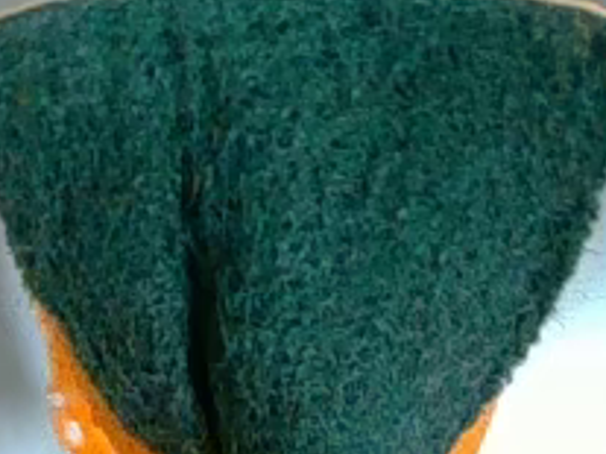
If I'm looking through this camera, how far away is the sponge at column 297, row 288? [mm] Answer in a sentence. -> The range from the camera to the sponge at column 297, row 288 is 84 millimeters.
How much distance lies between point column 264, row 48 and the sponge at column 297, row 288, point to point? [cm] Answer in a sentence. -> The distance of point column 264, row 48 from the sponge at column 297, row 288 is about 2.2 centimeters.
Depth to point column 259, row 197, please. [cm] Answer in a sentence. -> In this image, the depth of point column 259, row 197 is roughly 8.5 centimeters.
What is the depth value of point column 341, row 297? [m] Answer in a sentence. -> The camera is separated from point column 341, row 297 by 0.085 meters.
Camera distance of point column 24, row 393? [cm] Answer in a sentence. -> The camera is separated from point column 24, row 393 by 16.4 centimeters.
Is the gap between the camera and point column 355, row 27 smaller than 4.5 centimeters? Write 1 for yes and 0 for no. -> 0
